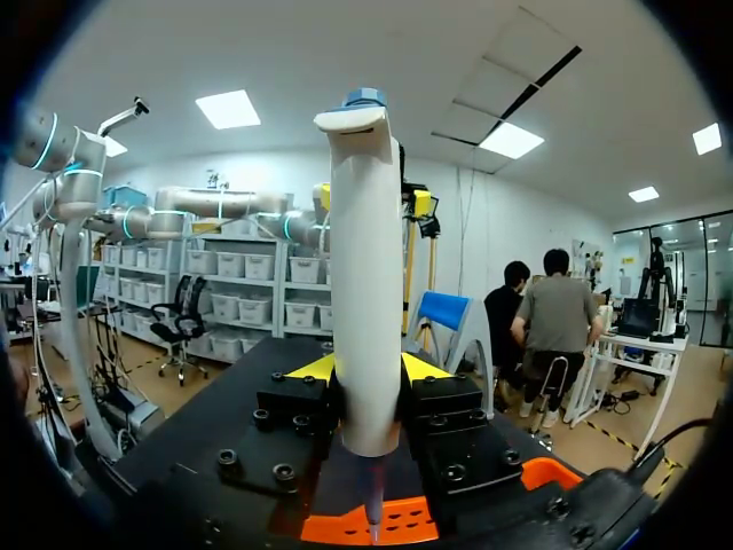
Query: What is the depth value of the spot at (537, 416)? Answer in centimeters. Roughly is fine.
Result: About 105 cm.
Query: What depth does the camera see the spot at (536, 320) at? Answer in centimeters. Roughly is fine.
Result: Around 125 cm.
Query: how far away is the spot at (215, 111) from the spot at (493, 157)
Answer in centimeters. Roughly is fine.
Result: 327 cm or so.
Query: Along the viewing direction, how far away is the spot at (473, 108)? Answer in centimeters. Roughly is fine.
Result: About 173 cm.
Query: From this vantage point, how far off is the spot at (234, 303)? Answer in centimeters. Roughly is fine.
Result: It's about 203 cm away.
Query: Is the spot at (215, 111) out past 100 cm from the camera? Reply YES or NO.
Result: YES
